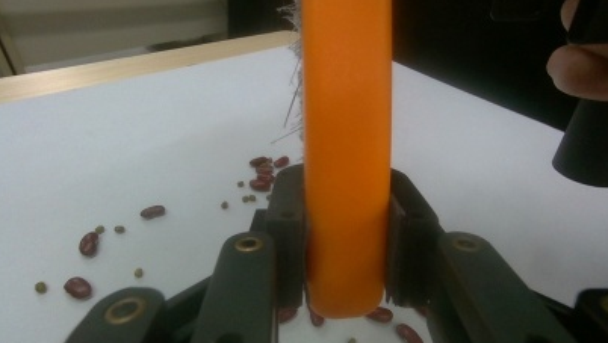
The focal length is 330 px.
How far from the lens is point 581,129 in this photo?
11.7 cm

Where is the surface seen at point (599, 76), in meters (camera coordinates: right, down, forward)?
(0.094, -0.030, 0.103)

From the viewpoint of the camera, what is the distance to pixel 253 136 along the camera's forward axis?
0.30 m

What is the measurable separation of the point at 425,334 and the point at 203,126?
0.24 metres

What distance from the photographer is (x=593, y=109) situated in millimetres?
112

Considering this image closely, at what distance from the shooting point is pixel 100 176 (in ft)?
0.79

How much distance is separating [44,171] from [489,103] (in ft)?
1.59

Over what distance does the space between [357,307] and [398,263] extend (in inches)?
0.69

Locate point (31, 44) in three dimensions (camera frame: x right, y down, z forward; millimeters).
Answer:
(-951, -443, 1148)

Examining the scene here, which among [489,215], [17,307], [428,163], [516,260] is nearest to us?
[17,307]

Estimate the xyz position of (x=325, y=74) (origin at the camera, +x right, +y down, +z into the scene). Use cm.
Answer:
(0.5, -2.1, 7.1)

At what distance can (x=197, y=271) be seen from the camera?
0.19 m

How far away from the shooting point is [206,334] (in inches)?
1.90

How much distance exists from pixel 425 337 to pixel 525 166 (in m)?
0.23

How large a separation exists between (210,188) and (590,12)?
0.731 ft

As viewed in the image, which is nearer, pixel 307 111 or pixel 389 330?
pixel 307 111

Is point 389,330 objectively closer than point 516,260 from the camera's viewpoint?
Yes

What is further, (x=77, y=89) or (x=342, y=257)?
(x=77, y=89)

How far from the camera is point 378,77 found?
70mm

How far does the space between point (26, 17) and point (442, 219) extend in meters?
1.45

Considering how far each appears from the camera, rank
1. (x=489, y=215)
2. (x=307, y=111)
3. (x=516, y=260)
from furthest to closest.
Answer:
1. (x=489, y=215)
2. (x=516, y=260)
3. (x=307, y=111)

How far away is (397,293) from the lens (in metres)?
0.08

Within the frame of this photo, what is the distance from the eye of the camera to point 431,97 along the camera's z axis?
0.43m
